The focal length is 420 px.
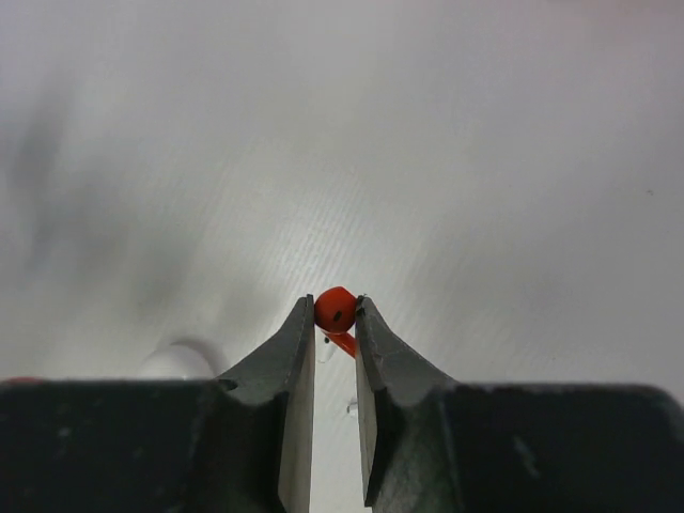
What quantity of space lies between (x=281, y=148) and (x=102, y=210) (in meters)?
0.13

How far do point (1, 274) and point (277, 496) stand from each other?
32.2 centimetres

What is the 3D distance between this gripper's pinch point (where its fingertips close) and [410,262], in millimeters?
82

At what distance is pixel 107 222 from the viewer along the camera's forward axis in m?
0.27

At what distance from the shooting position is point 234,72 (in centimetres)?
23.8

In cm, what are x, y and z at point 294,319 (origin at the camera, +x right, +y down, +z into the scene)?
(-1.3, 1.7, 11.8)

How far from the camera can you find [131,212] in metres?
0.26

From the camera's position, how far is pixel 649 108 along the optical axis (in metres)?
0.19

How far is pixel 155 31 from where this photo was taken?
0.25 metres

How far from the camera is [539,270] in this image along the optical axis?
205 mm

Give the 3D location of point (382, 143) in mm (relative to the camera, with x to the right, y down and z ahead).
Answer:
(21, -60, 220)

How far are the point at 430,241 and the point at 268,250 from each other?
0.297 feet

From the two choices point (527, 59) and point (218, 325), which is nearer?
point (527, 59)

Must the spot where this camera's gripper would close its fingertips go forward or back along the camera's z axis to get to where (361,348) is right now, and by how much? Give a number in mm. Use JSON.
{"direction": "back", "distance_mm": 52}

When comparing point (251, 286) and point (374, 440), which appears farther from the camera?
point (251, 286)

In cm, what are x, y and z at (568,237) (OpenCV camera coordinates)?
(11.0, -1.0, 20.1)

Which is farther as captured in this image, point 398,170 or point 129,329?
point 129,329

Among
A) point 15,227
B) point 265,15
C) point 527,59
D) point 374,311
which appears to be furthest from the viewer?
point 15,227

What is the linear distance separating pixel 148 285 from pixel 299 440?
0.22m

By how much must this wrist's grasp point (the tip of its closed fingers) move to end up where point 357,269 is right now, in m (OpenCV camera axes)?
(0.010, -0.010, 0.078)

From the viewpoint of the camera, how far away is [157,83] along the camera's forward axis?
0.25 metres

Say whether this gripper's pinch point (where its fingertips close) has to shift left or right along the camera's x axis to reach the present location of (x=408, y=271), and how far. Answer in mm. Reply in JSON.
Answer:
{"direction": "right", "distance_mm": 37}

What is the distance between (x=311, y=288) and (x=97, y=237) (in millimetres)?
148

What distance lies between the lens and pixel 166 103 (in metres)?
0.25

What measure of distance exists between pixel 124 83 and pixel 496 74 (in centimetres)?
21.8

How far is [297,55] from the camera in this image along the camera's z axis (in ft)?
0.75

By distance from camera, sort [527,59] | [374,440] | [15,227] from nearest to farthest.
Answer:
[374,440]
[527,59]
[15,227]
